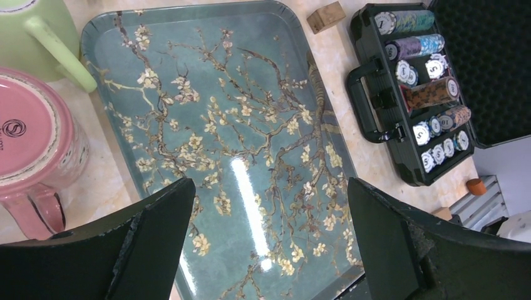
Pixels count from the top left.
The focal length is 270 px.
Prompt: With x growing to the right, is centre_x minus the green mug at pixel (32,32)'s x less than zero?
Response: No

Prompt: Shifting the gripper to the camera's left: is that moving closer to the green mug at pixel (32,32)?
Response: Yes

